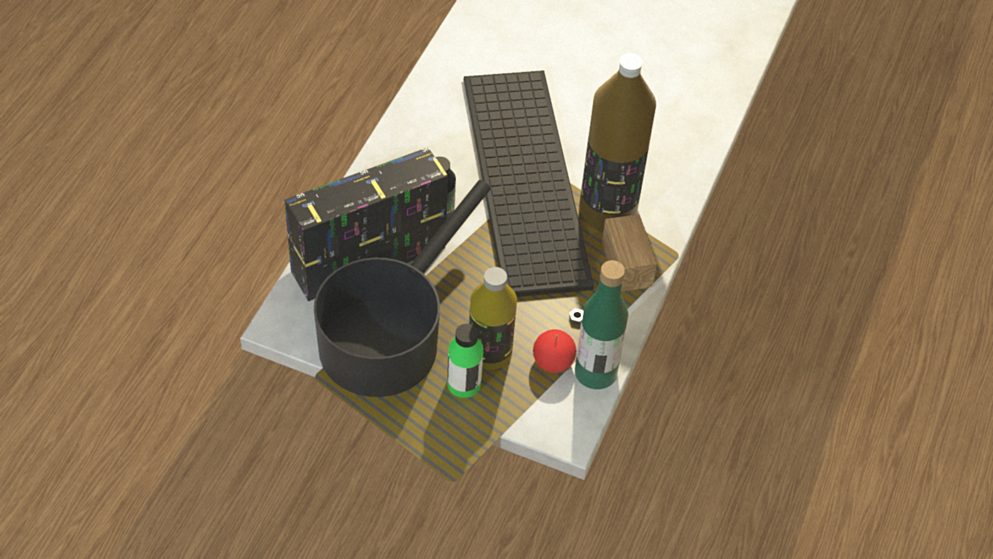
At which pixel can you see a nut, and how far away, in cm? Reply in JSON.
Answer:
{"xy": [574, 319], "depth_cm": 231.1}

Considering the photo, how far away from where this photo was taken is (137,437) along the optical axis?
3.047m

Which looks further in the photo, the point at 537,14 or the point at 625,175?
the point at 537,14

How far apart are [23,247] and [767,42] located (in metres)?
1.566

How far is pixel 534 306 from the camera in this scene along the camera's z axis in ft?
7.659

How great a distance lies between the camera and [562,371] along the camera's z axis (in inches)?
88.55

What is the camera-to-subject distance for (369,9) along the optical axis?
3.771 metres

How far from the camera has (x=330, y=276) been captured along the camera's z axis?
2.231 meters

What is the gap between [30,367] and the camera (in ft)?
10.269

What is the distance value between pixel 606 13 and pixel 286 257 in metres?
0.950

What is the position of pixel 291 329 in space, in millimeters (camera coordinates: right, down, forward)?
(-287, 70, 2291)

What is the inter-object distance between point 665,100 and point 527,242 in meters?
0.383

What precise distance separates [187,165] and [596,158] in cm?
139.3

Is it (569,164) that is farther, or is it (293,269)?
(569,164)

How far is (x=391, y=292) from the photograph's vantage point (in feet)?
7.569

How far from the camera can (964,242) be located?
3428 mm

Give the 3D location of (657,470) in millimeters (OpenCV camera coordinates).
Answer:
(300, 357, 3055)

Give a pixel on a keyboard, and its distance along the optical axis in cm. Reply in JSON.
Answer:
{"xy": [527, 184], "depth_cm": 245.5}

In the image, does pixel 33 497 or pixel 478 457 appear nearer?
pixel 478 457
